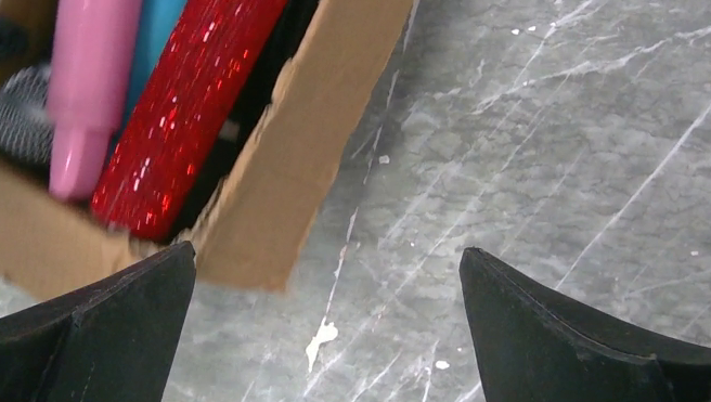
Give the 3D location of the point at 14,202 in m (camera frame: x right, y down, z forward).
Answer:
(-0.159, 0.001, 0.213)

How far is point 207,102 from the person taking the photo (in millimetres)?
207

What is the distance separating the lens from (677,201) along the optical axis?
0.979 feet

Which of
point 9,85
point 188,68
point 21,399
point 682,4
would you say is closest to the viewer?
point 21,399

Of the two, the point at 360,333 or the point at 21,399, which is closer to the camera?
the point at 21,399

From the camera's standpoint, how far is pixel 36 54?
242mm

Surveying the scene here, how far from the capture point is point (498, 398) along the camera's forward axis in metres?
0.115

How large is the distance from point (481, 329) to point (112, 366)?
0.296 feet

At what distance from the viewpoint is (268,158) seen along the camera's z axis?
0.674 feet

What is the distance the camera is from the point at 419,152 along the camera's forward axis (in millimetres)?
321

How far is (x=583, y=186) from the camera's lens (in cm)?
30.6

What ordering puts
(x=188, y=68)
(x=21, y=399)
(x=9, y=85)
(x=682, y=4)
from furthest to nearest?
(x=682, y=4), (x=9, y=85), (x=188, y=68), (x=21, y=399)

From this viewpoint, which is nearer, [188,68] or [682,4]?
[188,68]

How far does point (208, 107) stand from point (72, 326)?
0.141 m

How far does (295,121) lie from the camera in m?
0.210

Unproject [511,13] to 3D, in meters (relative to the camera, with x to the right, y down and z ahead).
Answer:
(0.104, -0.126, 0.316)

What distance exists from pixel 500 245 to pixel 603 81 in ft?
0.411

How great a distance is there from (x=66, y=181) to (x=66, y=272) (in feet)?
0.138

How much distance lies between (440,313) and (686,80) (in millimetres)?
216

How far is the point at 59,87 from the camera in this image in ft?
0.677

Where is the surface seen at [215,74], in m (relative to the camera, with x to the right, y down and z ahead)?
(-0.062, -0.056, 0.205)

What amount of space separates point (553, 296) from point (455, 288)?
0.218 meters
